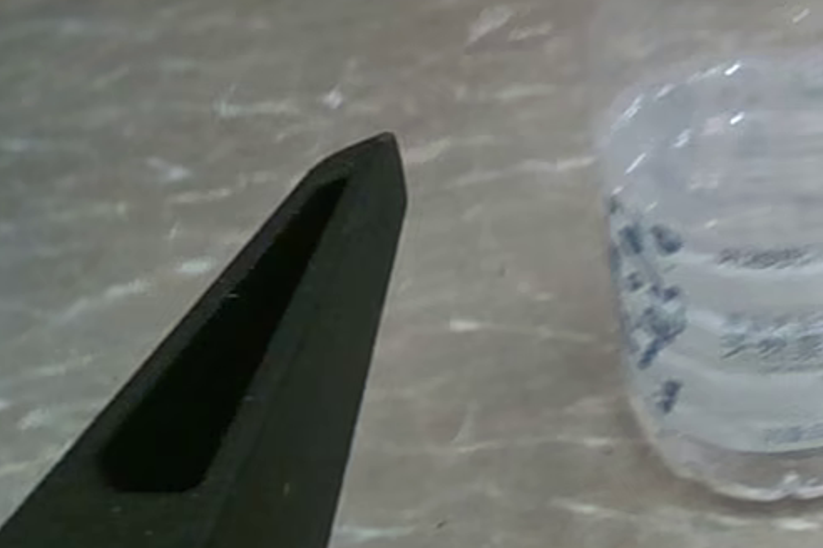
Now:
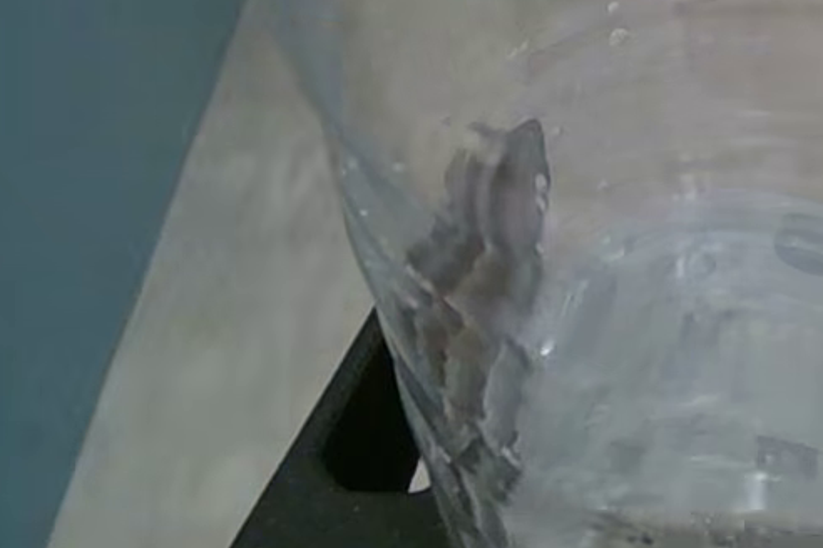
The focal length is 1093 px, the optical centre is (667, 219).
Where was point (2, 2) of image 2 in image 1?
out of view
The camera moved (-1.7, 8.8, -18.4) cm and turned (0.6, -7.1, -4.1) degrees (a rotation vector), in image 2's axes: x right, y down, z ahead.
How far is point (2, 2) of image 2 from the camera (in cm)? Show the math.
Match in image 1: out of view, so can't triangulate
Depth by eye: about 31.9 cm
